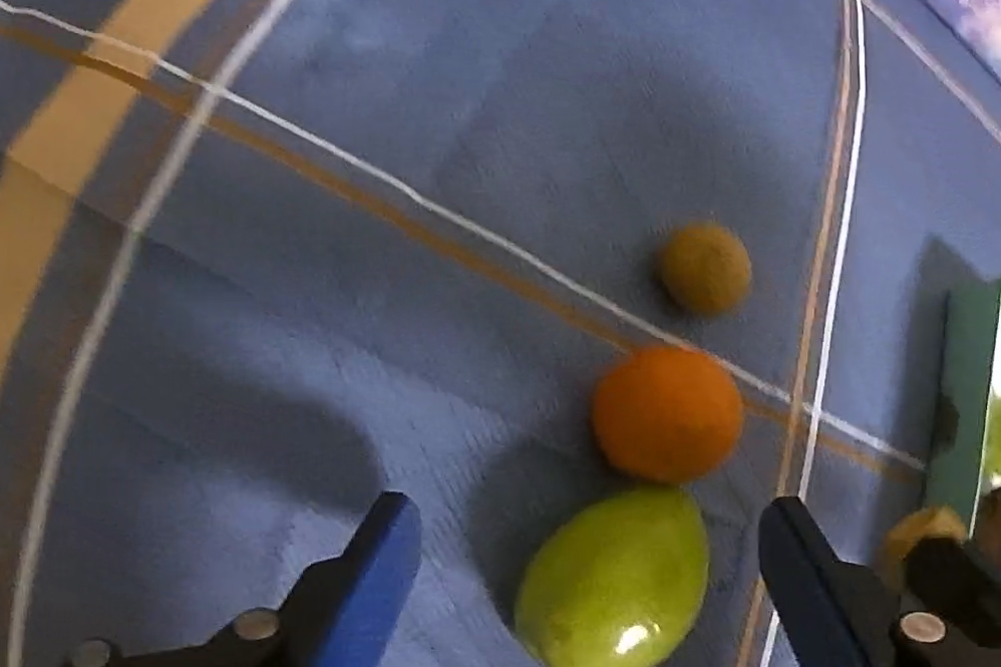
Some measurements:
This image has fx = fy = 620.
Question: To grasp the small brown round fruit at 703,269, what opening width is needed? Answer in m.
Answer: around 0.026 meters

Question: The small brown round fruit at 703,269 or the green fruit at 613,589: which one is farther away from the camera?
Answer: the small brown round fruit

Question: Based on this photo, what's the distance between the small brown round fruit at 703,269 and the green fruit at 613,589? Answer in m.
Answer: around 0.084 meters

